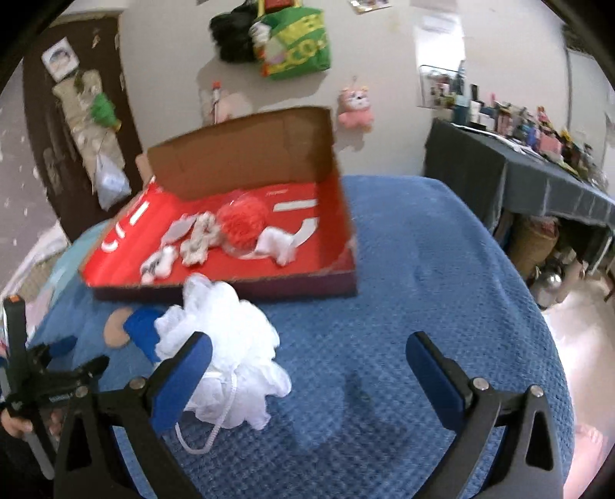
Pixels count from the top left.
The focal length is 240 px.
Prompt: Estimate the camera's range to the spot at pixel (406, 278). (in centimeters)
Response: 22.2 centimeters

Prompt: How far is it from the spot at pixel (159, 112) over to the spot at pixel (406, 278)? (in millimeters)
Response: 1627 millimeters

